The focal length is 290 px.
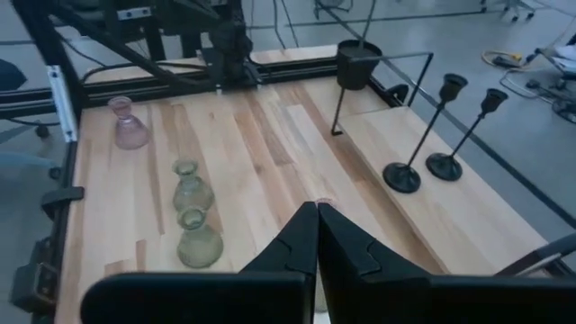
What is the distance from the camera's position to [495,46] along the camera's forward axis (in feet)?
11.228

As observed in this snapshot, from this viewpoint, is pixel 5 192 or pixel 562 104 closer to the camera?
pixel 5 192

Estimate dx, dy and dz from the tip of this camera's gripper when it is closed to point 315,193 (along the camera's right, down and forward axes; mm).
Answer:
(40, 41, 448)

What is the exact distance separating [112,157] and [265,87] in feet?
1.339

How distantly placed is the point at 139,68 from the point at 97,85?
119mm

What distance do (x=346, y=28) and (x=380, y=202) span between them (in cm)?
314.7

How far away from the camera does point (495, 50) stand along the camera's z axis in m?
3.318

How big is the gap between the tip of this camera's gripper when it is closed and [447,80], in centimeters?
37.1

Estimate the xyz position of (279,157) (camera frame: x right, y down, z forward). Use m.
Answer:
(-0.020, -0.011, 0.617)

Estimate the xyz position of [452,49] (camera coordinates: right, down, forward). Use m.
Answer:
(1.844, -1.280, 3.262)

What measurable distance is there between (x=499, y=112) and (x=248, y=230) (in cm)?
271.9

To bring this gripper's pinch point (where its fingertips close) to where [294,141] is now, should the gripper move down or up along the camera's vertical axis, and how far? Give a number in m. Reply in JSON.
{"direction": "up", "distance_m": 0.065}

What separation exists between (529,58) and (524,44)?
563 mm

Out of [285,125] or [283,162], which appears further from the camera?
[285,125]

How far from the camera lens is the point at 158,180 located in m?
0.545

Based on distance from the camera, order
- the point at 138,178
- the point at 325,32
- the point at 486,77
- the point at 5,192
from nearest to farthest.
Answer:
the point at 138,178 < the point at 5,192 < the point at 486,77 < the point at 325,32

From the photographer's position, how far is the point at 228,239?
0.475 meters

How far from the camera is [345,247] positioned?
0.223ft

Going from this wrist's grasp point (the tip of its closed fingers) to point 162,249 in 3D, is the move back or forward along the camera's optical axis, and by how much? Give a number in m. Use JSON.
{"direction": "forward", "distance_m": 0.344}

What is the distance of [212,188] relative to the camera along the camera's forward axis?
1.782 ft

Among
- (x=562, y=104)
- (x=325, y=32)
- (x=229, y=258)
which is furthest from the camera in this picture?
(x=325, y=32)

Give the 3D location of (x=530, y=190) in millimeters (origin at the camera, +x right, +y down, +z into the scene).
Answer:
(1522, 175, 1816)

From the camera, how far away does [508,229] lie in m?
0.486

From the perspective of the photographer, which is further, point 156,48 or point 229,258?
point 156,48

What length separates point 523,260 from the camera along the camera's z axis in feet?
1.021

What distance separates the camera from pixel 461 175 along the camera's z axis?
1.826 ft

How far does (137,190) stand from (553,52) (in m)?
4.008
